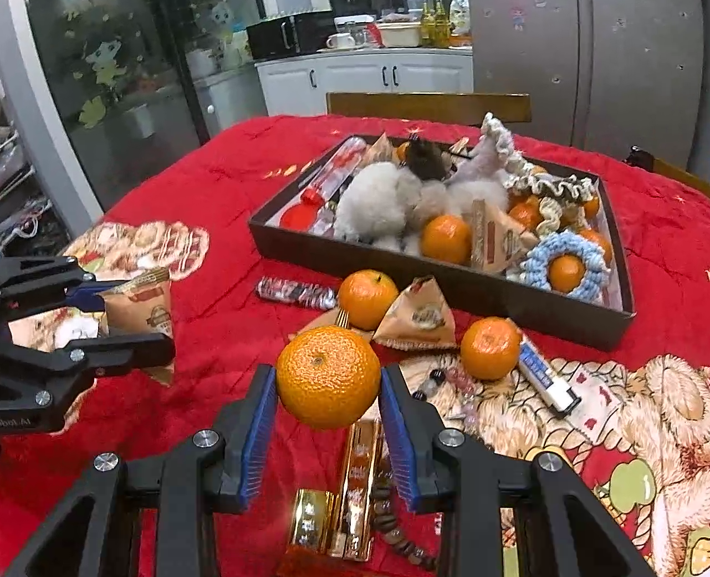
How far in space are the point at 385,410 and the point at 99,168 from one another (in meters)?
1.784

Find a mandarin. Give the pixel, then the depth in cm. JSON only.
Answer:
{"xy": [328, 376], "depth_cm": 10.8}

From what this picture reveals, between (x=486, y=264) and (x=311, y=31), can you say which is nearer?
(x=486, y=264)

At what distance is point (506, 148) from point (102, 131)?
1745mm

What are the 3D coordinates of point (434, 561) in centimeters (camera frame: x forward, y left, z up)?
(12.2, -4.1, -13.0)

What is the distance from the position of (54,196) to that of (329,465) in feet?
5.400

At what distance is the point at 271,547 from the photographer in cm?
13.6

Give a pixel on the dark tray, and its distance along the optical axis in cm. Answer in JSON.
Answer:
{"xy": [445, 273], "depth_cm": 22.4}

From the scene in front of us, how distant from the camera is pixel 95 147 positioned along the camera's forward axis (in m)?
1.173

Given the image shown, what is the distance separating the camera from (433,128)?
19.80 inches

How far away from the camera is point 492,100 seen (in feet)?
2.196

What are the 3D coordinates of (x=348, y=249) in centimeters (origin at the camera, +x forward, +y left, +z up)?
(25.2, 0.5, 2.9)

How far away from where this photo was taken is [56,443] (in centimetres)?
17.4

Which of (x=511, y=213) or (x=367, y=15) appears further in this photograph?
(x=367, y=15)

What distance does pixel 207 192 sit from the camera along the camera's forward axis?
0.434 m

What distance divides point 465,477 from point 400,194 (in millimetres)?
210

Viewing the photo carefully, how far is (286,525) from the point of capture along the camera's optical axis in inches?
5.76

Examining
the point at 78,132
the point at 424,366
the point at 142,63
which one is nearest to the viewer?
the point at 424,366

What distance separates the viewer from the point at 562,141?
39.39 inches
